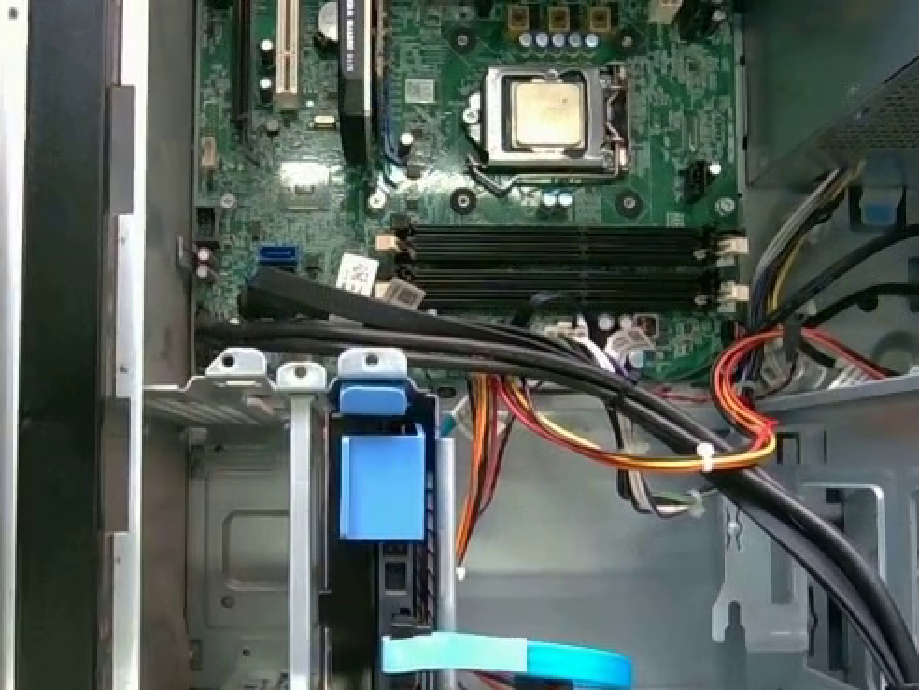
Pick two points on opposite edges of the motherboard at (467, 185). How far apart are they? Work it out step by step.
Real span: about 24.4 cm
Endpoints: (197, 185), (736, 185)
Span in pixels = 736 - 197 = 539 px
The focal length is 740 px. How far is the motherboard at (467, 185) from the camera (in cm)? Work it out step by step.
Distance = focal length * real span / span in pixels = 740 * 24.4 / 539 = 33.5 cm
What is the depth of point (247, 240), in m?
0.328
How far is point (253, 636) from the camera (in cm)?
33.4
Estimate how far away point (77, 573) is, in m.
0.167
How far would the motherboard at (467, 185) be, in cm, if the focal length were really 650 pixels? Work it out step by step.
Distance = focal length * real span / span in pixels = 650 * 24.4 / 539 = 29.4 cm
